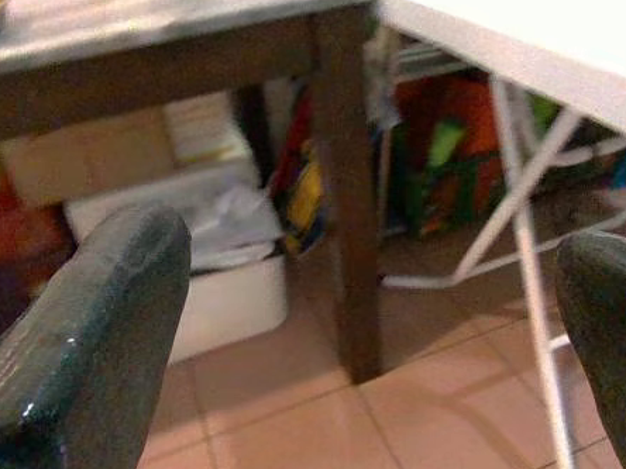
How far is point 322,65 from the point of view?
692 mm

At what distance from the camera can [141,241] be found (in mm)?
84

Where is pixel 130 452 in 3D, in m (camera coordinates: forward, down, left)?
(0.078, 0.029, 0.024)

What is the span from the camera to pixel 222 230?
3.477 ft

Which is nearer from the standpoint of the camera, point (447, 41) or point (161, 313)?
point (161, 313)

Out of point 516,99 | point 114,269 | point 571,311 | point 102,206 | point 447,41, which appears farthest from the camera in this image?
point 102,206

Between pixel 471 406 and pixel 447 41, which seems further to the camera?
pixel 471 406

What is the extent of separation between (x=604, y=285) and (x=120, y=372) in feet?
0.23

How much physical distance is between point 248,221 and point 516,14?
67.0 cm

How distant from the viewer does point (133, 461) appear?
0.262 ft

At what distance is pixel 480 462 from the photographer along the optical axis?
3.047 ft

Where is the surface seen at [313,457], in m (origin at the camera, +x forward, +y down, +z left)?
(0.972, 0.371, -0.003)

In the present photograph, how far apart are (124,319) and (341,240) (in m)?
0.79

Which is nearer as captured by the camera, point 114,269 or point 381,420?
point 114,269

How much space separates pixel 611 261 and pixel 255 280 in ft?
3.34

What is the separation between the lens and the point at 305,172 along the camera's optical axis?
1.16m

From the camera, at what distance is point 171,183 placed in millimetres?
1164

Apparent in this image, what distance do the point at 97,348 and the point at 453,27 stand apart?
21.23 inches

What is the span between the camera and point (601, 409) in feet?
0.29

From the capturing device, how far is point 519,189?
2.746ft

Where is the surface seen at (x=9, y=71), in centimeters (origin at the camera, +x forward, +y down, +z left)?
(56.9, -16.2, 30.0)

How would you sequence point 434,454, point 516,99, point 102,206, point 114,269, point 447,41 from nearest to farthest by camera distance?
1. point 114,269
2. point 447,41
3. point 516,99
4. point 434,454
5. point 102,206

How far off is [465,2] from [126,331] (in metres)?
0.56
